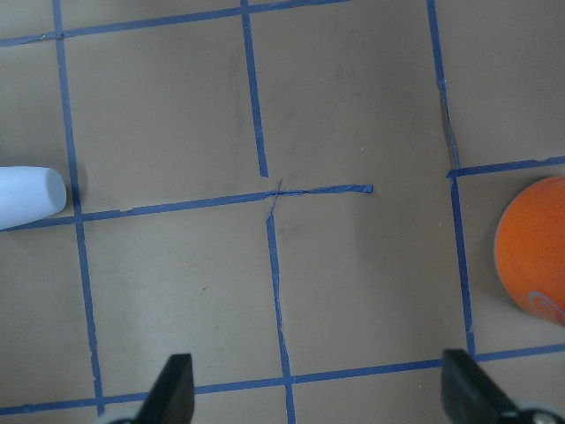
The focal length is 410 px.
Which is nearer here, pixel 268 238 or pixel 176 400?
pixel 176 400

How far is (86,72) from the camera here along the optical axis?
1.736 ft

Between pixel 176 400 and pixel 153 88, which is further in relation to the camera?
pixel 153 88

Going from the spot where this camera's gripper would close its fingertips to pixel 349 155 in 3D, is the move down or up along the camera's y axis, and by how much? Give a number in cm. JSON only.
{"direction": "up", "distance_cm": 12.9}

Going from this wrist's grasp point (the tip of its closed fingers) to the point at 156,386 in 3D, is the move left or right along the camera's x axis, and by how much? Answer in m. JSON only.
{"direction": "left", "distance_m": 0.050}

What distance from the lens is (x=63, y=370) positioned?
1.749 feet

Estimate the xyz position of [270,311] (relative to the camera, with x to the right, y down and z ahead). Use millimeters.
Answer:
(-22, 133, 530)

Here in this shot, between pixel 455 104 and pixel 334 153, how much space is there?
167 mm

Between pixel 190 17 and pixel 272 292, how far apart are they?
37.2 centimetres

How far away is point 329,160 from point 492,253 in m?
0.241

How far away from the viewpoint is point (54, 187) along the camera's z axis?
1.621ft

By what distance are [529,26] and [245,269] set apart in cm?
48.1

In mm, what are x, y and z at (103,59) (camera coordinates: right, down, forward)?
(-239, -194, 529)

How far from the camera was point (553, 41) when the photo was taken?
1.710ft

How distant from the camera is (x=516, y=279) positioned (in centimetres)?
47.8

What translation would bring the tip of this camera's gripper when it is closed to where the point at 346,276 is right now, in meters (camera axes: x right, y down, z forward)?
(0.065, 0.027, 0.369)

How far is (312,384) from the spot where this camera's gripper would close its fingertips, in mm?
407

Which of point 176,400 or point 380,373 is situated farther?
point 380,373

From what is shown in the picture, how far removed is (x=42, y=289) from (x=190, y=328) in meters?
0.200

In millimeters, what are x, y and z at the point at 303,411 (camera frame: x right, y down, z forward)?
(20, 263, 530)

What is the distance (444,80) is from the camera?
0.524 m

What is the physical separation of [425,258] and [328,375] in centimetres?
19.7

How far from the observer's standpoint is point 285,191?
1.730 feet

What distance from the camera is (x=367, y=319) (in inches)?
20.80

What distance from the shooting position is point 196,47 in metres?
0.527
